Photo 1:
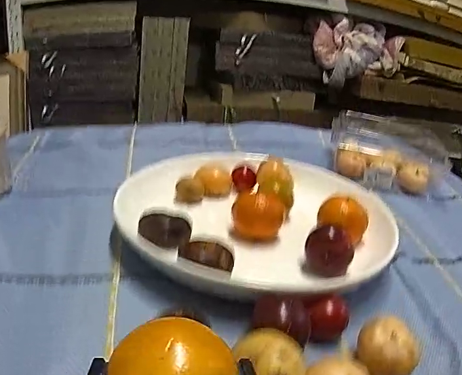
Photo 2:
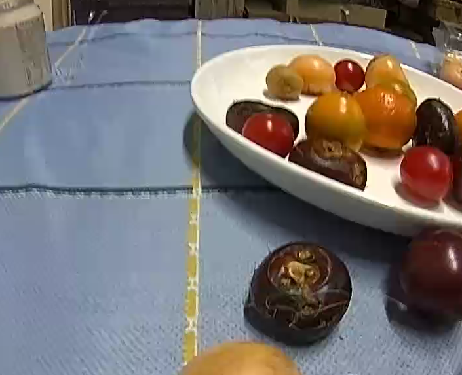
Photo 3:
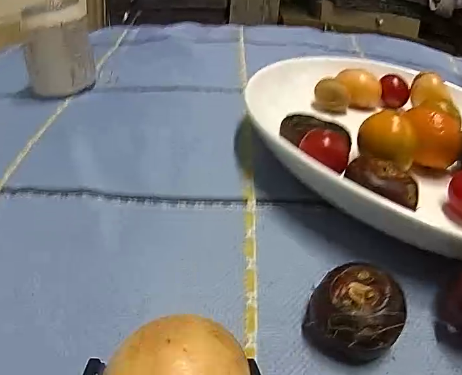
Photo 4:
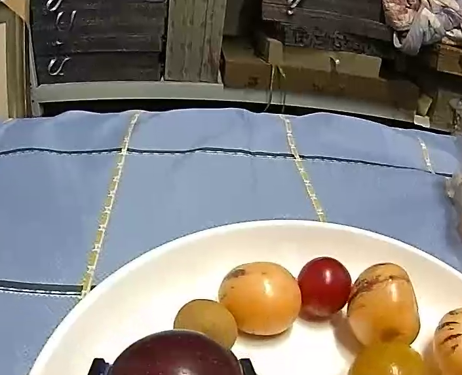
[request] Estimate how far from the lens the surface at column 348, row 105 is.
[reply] 1194 mm
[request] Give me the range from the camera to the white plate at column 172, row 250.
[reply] 201 mm
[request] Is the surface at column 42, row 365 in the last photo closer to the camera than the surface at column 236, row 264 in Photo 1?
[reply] yes
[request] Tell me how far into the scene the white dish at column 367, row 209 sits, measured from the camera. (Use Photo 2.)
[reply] 169 mm
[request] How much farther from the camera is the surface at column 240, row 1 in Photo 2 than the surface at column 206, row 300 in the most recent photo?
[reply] 1078 mm
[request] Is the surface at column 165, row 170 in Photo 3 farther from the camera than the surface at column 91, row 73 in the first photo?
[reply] no
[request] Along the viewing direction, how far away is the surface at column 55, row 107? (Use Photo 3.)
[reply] 331 mm
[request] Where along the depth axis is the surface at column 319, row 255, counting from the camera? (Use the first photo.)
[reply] 302 mm
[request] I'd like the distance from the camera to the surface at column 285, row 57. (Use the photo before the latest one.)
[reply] 456 mm
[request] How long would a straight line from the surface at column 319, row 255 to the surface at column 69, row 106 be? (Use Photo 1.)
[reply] 1276 mm
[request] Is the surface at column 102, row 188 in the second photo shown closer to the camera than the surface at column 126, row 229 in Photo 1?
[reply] yes
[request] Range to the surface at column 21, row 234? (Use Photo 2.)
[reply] 187 mm
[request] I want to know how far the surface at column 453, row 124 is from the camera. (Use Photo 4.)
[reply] 1152 mm
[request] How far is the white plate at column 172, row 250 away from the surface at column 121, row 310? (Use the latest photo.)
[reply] 42 mm
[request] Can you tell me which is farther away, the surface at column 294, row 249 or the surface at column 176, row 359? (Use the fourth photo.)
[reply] the surface at column 294, row 249
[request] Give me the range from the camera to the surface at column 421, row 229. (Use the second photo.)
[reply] 167 mm
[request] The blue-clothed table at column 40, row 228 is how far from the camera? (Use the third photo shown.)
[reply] 201 mm
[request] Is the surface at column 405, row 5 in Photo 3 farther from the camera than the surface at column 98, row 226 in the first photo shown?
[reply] yes
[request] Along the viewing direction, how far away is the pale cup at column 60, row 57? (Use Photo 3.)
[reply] 327 mm
